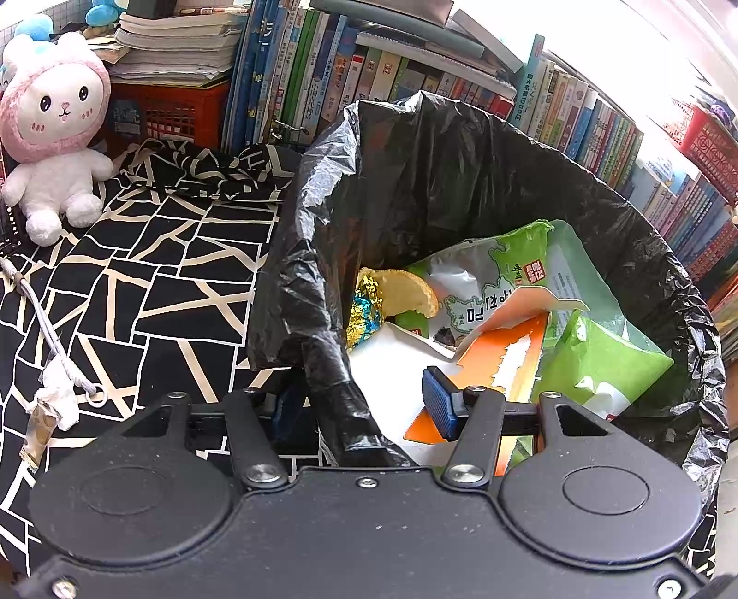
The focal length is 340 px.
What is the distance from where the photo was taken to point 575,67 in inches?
12.94

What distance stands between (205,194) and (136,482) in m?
0.433

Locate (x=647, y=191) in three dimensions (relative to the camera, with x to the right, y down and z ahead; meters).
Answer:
(0.407, -0.141, 0.359)

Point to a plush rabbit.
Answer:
(50, 134)

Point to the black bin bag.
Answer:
(313, 286)

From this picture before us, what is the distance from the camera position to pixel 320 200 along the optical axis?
0.112 m

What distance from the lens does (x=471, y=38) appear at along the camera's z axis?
1.013ft

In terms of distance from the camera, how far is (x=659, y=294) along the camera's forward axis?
184mm

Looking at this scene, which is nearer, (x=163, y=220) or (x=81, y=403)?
(x=81, y=403)

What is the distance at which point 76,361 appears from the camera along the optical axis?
0.238 m

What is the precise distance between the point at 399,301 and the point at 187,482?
23.9 cm

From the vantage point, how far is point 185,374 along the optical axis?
0.274 metres

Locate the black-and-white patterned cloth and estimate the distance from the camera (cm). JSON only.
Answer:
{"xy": [152, 276], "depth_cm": 32.1}

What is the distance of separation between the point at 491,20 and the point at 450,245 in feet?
0.945

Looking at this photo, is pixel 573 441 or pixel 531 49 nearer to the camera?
pixel 573 441

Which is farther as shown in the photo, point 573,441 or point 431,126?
point 431,126

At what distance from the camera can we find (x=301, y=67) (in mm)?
362

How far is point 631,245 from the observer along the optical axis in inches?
8.29

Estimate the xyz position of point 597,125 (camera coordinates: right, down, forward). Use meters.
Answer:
(0.323, -0.230, 0.361)

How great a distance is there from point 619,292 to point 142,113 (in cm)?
63.1
